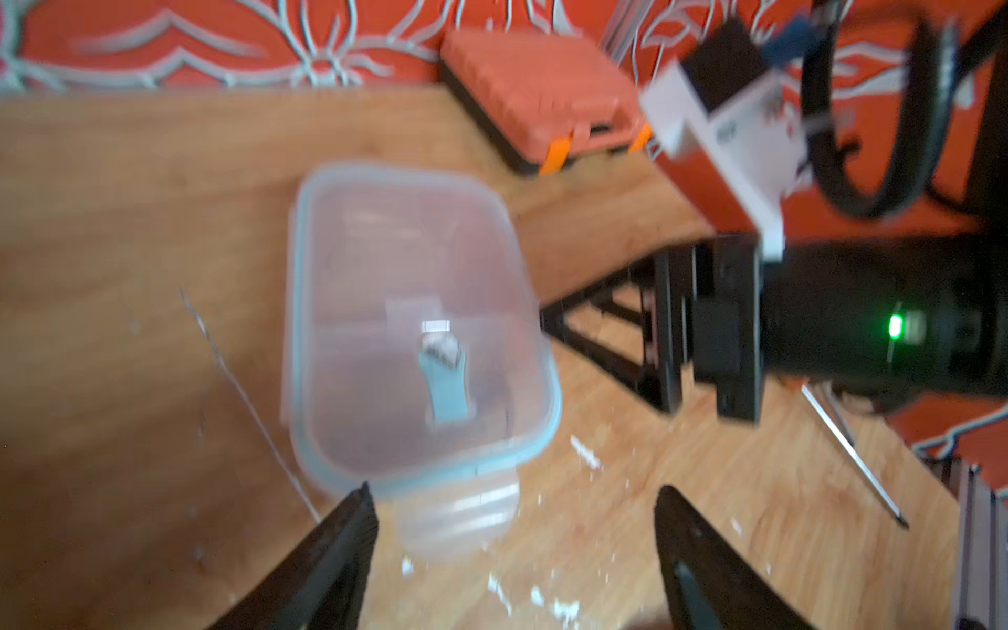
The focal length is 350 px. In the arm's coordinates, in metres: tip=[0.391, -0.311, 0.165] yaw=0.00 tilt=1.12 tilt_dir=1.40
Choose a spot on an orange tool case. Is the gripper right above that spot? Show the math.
Orange tool case: pixel (537, 92)
Where the gripper would land: (426, 542)
Error right in the picture ≈ 0.058 m
Error up in the picture ≈ 0.402 m
Picture right, in the arm's axes = (cos(yaw), sin(yaw)) = (cos(0.00), sin(0.00)) = (1.000, 0.000)
Picture up, in the arm's axes = (-sin(yaw), cos(yaw)) = (0.000, 1.000)
Move = error right × picture right + error up × picture up = 0.058 × (1.000, 0.000) + 0.402 × (0.000, 1.000) = (0.058, 0.402) m
Target = tip + move = (0.391, -0.311) + (0.058, 0.402) = (0.449, 0.091) m
Distance to move = √(0.058² + 0.402²) = 0.406 m
Lined up (within 0.02 m)? 0.406 ≥ 0.02, so no
